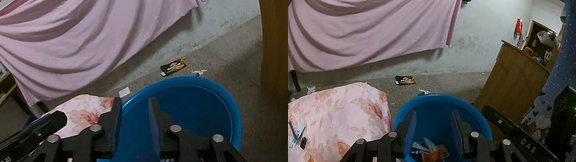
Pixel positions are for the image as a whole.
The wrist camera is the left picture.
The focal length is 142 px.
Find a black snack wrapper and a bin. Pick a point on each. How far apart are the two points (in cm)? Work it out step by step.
Black snack wrapper: pixel (174, 66), depth ≈ 115.0 cm
Bin: pixel (192, 78), depth ≈ 28.7 cm
Difference across the image ≈ 22.1 cm
Depth difference = 115.0 - 28.7 = 86.3 cm
Total distance = √(difference across the image² + depth difference²) = √(22.1² + 86.3²) = 89.1 cm
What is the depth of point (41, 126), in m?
0.102
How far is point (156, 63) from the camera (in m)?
1.218
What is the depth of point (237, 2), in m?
1.022
